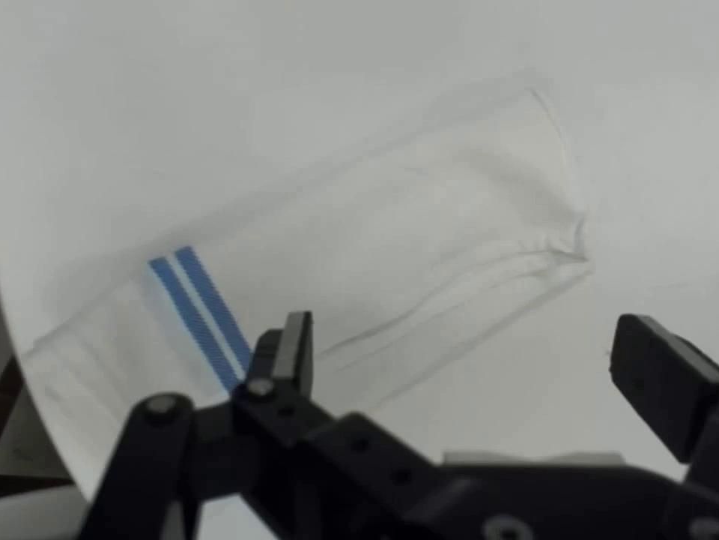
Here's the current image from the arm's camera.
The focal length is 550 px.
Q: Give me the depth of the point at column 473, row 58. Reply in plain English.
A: Depth: 34.1 centimeters.
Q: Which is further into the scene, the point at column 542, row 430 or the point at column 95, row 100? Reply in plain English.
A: The point at column 542, row 430 sits farther back.
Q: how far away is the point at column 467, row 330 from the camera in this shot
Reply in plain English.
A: The camera is 38.5 centimeters from the point at column 467, row 330.
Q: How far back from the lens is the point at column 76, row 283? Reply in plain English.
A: 29.6 centimeters.
